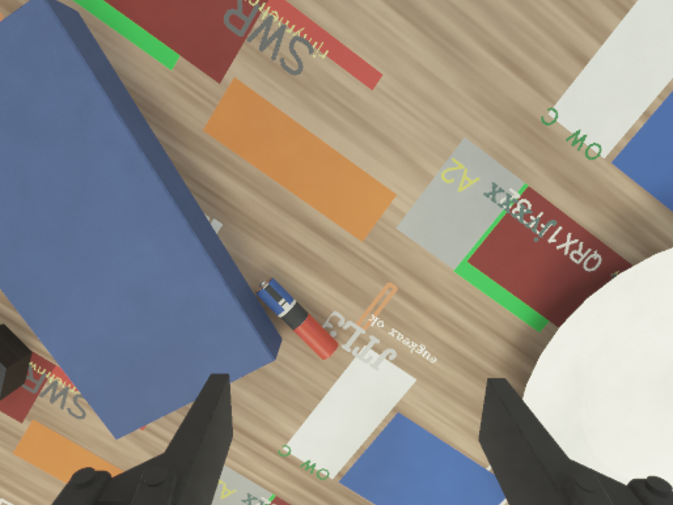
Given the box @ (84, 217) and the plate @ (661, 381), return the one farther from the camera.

the plate

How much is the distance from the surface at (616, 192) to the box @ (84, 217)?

around 218 mm

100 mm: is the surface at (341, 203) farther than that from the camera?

yes

